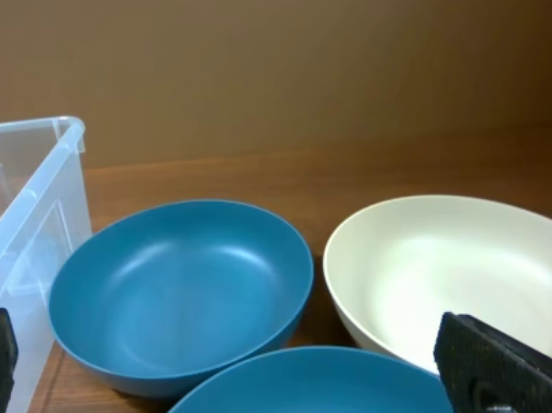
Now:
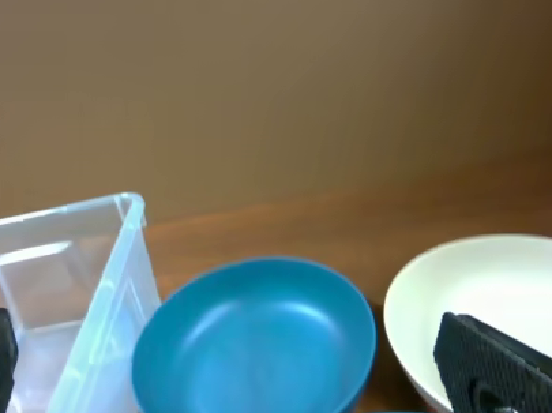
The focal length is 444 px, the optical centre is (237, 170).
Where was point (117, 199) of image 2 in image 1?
[55, 121]
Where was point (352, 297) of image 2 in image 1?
[293, 242]
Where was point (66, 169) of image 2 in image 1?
[4, 96]
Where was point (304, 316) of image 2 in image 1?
[242, 261]
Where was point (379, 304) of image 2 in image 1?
[319, 253]
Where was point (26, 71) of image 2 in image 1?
out of view
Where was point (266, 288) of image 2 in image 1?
[206, 230]
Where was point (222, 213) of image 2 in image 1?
[170, 161]
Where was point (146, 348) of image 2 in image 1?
[69, 277]
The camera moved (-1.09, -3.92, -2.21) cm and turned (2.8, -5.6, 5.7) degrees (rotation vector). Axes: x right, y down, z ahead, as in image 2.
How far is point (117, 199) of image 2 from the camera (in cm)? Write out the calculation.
Match in image 1: (55, 121)
Lens distortion: small
With the camera's turn undone = (55, 121) rotated by (-2.8, 5.6, -5.7) degrees = (102, 160)
Disparity in y = 160 - 199 = -39 px
Pixels from centre = 160 - 170 = -10 px
Depth = (focal length * move down - pixels from centre * move ahead) / disparity = (444 * (-3.92) - (-10) * (-2.21)) / (-39) = (-1740.48 - 22.1) / (-39) = -1762.58 / (-39) = 45.2 cm
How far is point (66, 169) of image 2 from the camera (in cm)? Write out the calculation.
Match in image 1: (4, 96)
Lens distortion: small
With the camera's turn undone = (4, 96) rotated by (-2.8, 5.6, -5.7) degrees = (53, 141)
Disparity in y = 141 - 169 = -28 px
Pixels from centre = 141 - 170 = -29 px
Depth = (focal length * move down - pixels from centre * move ahead) / disparity = (444 * (-3.92) - (-29) * (-2.21)) / (-28) = (-1740.48 - 64.09) / (-28) = -1804.57 / (-28) = 64.4 cm
